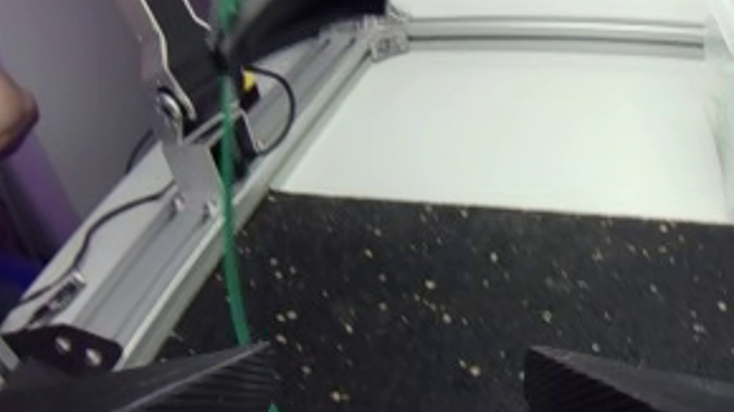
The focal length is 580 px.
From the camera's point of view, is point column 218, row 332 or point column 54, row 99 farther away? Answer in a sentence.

The farther one is point column 54, row 99.

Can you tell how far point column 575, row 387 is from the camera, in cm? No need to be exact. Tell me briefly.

Estimated at 9 centimeters.

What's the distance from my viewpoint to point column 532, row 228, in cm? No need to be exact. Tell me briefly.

Close to 45 centimeters.

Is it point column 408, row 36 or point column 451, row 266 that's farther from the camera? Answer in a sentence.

The more distant is point column 408, row 36.

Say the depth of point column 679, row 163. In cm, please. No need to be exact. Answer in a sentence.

The depth is 49 centimeters.

